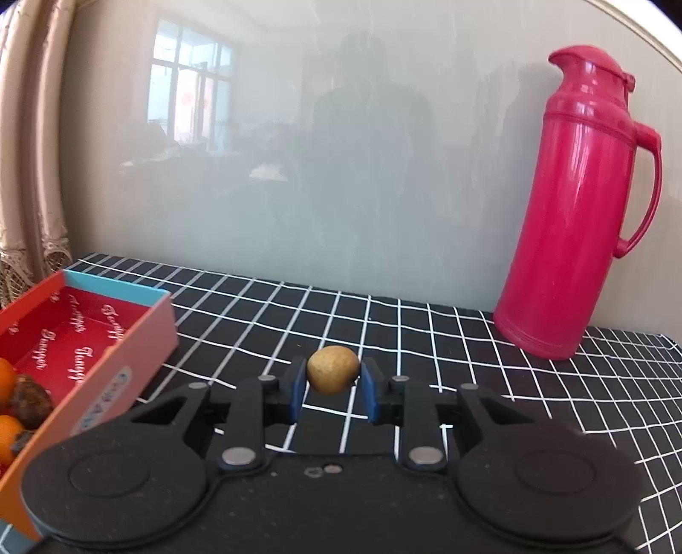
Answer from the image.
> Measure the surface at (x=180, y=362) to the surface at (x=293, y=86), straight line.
approximately 35.7 cm
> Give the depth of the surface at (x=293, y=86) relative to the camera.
approximately 35.3 cm
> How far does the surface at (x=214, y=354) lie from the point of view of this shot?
approximately 28.2 cm
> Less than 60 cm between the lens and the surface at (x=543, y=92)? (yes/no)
yes
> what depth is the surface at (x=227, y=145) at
approximately 39.9 cm
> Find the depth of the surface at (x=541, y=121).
approximately 31.4 cm
